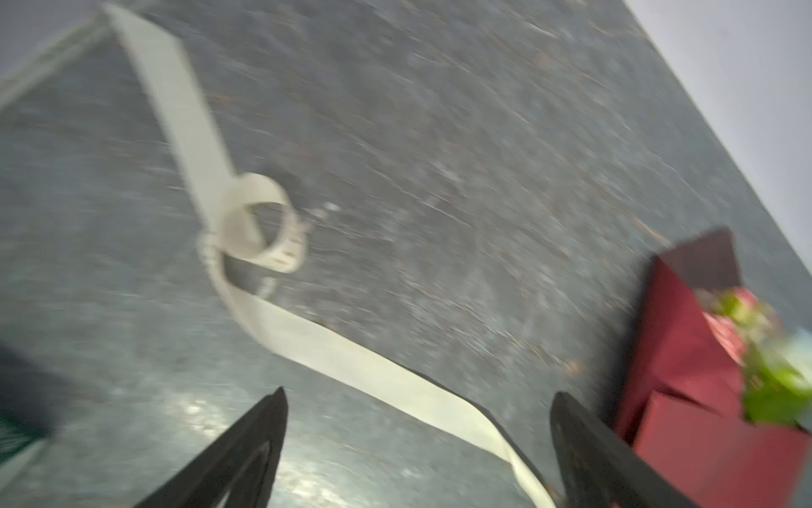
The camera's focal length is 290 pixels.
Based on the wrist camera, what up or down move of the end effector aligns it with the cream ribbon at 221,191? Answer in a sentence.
I'd say 3.5 cm up.
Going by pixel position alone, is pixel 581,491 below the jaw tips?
Yes.
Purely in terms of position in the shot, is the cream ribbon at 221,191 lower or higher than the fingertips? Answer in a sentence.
The cream ribbon at 221,191 is higher in the shot.
